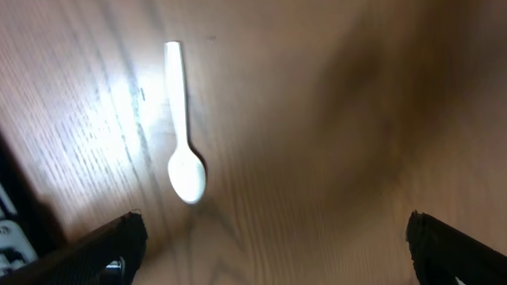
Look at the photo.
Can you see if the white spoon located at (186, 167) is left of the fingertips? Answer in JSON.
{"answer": true}
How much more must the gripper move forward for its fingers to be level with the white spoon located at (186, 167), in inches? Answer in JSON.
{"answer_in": 7.0}
